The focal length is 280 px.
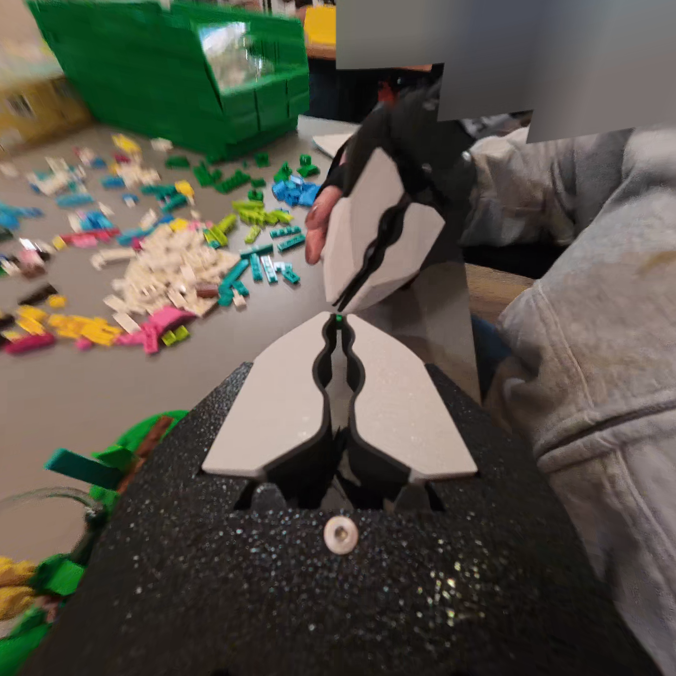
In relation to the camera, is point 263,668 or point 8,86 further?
point 8,86

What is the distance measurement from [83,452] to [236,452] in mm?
149

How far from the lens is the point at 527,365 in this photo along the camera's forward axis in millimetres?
200

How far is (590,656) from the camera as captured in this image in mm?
38

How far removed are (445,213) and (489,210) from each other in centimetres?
14.4

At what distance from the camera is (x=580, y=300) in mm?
169

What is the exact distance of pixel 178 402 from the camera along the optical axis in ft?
0.577

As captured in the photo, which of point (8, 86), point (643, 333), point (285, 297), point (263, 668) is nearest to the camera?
point (263, 668)

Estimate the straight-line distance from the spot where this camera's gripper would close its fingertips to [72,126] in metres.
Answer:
0.591

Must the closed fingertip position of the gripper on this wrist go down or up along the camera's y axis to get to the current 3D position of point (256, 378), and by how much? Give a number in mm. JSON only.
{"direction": "down", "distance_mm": 22}

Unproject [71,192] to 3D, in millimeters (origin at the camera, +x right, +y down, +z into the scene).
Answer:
(-302, -165, 321)

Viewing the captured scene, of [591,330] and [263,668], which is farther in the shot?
[591,330]

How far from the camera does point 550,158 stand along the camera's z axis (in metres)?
0.271

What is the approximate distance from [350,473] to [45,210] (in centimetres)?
39.8

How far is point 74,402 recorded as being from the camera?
17.2 centimetres

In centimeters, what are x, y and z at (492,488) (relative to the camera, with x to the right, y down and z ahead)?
(3.3, 3.2, 6.1)

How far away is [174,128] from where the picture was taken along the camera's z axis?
39.0 centimetres

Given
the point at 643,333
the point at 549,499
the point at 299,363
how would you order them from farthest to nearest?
the point at 643,333 > the point at 299,363 > the point at 549,499

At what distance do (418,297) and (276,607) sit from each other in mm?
234

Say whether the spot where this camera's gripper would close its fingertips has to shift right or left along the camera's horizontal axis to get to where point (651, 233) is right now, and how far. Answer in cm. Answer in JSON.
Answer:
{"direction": "right", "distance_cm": 16.9}

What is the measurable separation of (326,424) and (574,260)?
0.210 metres

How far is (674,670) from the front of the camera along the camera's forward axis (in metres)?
0.100

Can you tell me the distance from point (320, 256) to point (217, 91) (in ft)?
0.962

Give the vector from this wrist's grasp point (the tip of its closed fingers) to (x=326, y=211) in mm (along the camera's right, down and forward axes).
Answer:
(-7, -64, 21)

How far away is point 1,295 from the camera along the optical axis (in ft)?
0.724

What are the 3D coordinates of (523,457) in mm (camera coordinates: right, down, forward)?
(44, 28, 67)

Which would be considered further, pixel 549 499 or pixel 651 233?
pixel 651 233
